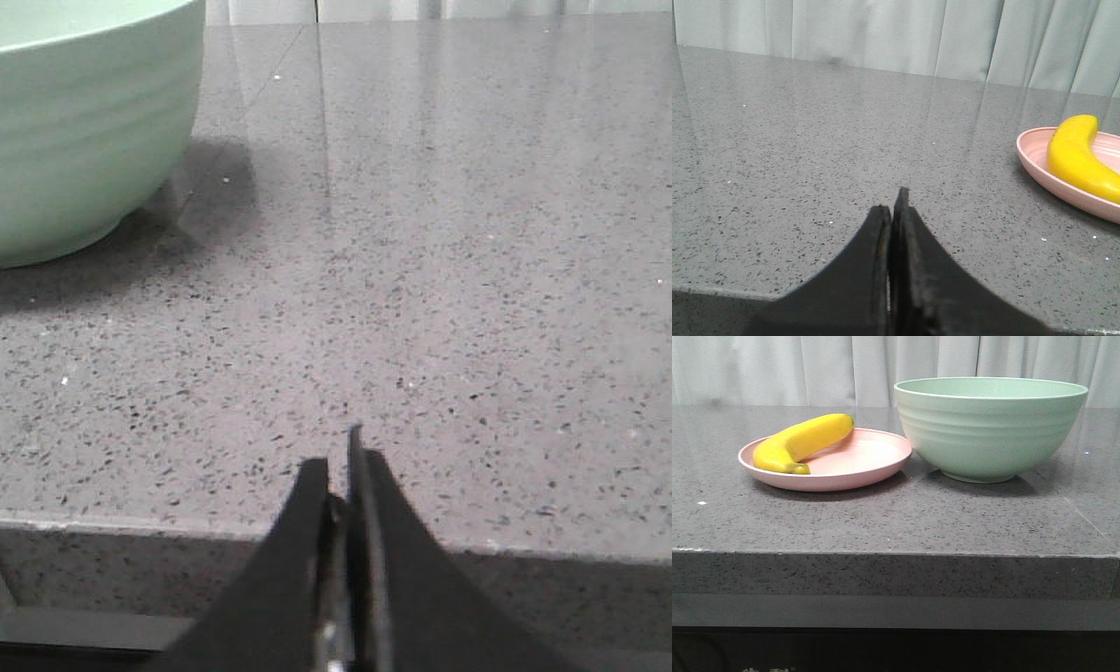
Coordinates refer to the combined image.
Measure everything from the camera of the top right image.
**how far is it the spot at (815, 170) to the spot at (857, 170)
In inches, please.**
1.5 in.

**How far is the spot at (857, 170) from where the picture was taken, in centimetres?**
33.1 cm.

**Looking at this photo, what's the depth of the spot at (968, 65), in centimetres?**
77.1 cm.

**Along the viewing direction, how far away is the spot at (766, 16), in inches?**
29.2 in.

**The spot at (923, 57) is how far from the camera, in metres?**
0.769 m.

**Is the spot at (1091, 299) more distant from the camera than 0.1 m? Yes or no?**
Yes.

